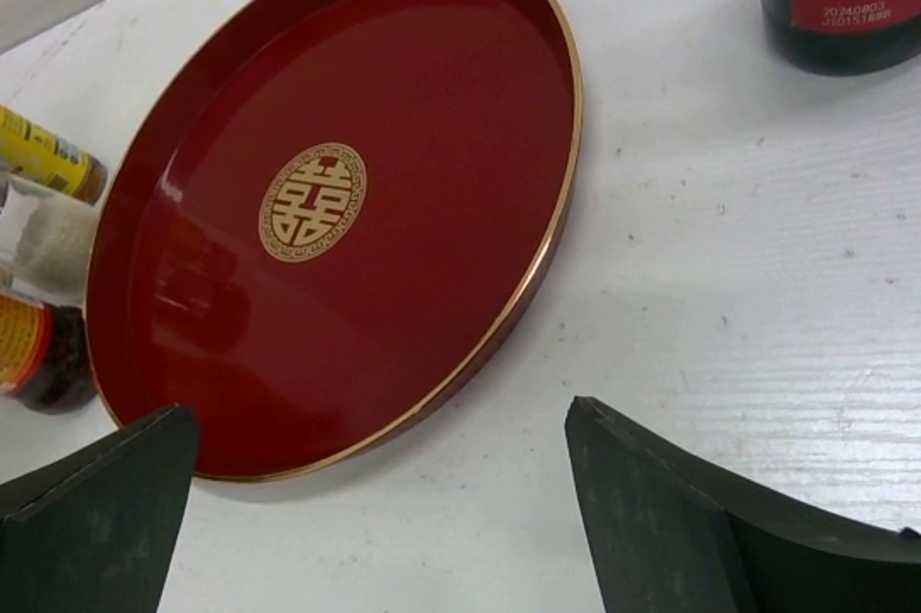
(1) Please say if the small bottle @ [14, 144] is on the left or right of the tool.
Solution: left
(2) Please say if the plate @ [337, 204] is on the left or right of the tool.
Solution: left
